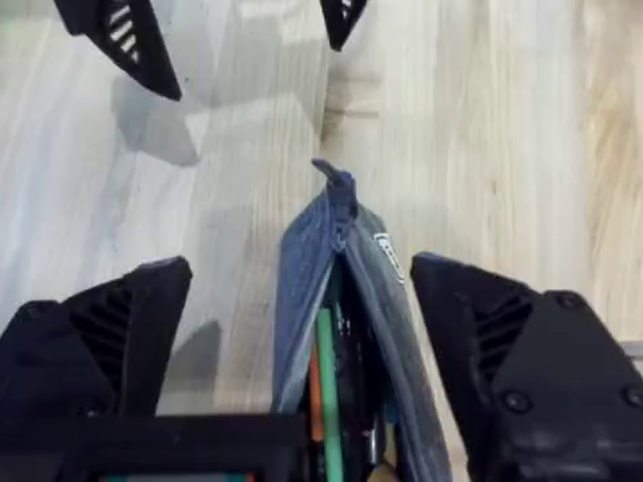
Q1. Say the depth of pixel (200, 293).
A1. The depth is 35.0cm.

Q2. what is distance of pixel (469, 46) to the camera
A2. Roughly 43.5cm.

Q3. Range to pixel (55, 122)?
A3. Maybe 36.5cm.

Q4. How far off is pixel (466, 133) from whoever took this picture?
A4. The depth is 41.3cm.

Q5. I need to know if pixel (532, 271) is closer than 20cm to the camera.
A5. No.

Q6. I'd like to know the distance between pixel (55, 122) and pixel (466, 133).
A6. approx 32.8cm

